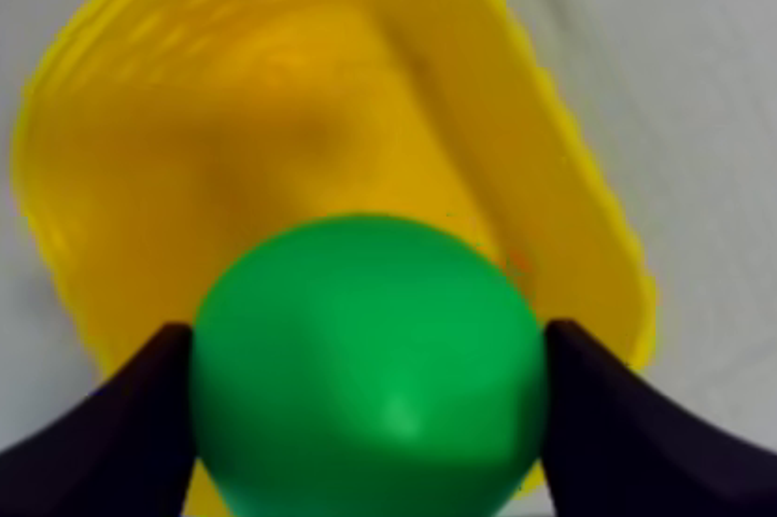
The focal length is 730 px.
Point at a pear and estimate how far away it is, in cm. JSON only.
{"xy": [370, 374], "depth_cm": 10.9}
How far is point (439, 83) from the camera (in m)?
0.313
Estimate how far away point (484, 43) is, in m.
0.239
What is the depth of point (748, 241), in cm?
31.3
